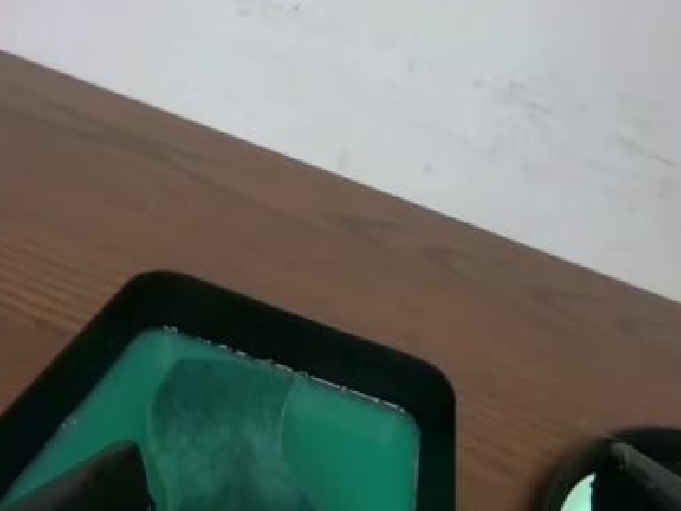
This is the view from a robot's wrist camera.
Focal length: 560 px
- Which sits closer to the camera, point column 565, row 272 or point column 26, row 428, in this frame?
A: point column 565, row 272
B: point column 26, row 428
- B
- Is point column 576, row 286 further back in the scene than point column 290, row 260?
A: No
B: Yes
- B
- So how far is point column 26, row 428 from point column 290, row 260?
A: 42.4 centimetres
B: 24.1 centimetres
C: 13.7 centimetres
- B
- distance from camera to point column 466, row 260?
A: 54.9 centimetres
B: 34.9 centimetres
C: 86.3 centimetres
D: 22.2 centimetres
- A
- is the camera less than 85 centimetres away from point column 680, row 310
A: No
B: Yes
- B
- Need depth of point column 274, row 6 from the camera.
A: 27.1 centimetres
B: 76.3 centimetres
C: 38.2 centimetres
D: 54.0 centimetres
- D
